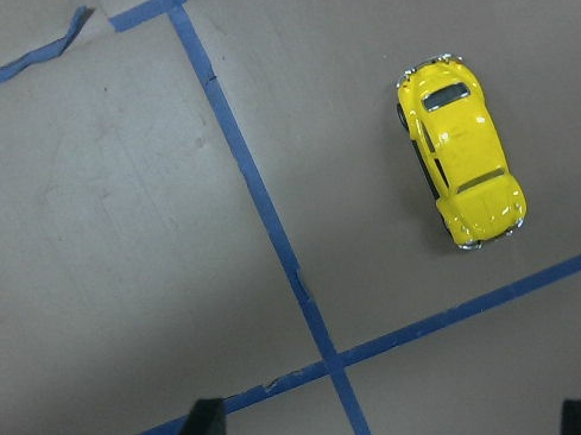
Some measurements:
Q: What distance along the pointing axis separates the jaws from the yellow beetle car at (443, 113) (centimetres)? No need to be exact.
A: 15 cm
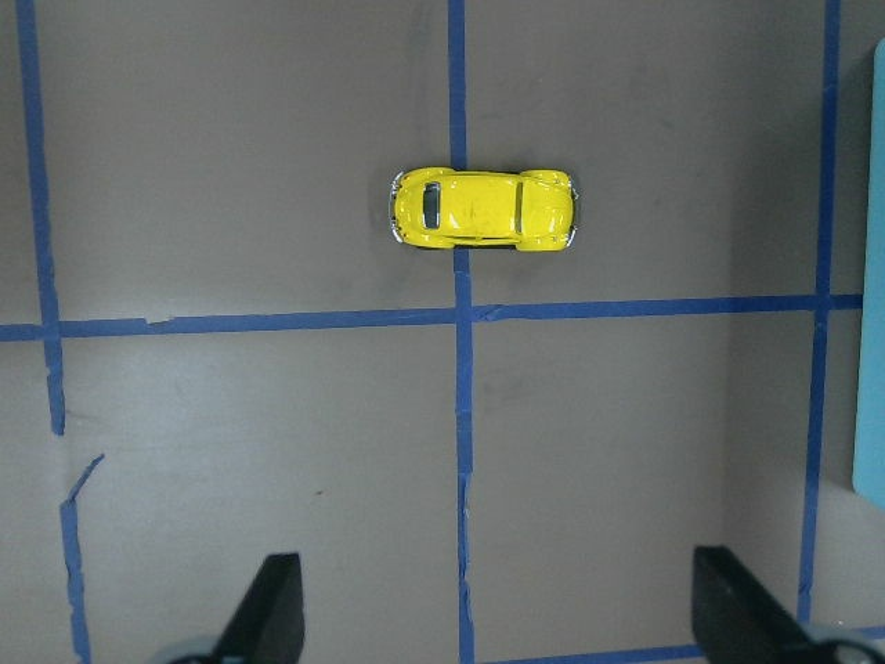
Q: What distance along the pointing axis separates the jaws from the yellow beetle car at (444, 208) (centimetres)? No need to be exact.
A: 21 cm
